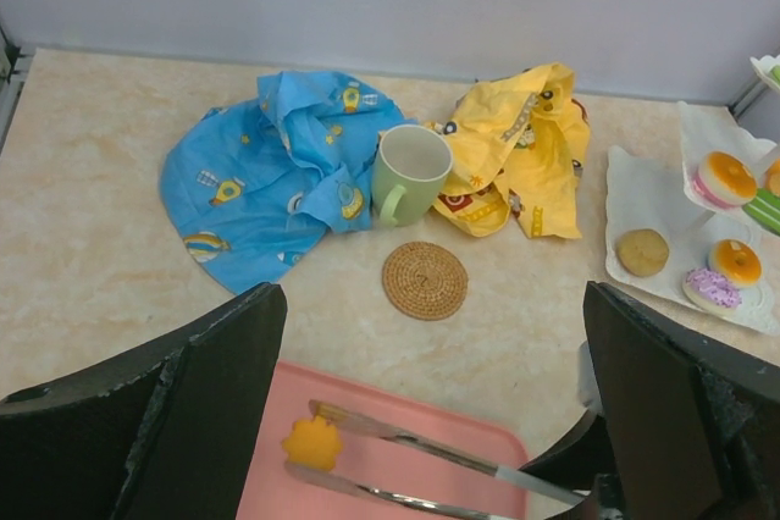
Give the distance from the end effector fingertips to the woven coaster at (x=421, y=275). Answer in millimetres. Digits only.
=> 448
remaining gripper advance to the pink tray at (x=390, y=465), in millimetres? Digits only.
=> 60
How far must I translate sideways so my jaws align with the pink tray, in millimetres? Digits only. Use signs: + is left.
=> 38
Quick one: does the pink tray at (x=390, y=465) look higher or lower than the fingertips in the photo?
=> lower
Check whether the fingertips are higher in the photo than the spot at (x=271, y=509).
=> yes
